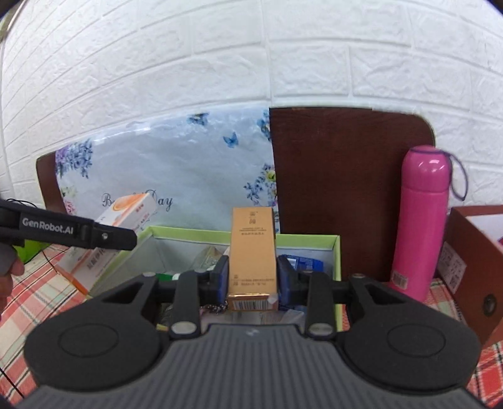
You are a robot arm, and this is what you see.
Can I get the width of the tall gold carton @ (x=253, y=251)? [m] 0.026 m
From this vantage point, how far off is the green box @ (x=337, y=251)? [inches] 9.4 in
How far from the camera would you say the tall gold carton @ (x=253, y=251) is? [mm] 134 mm
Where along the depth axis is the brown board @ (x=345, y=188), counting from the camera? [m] 0.275 m
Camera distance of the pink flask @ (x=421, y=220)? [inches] 8.3 in
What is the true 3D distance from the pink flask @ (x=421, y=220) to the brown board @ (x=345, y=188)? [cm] 10.3 cm
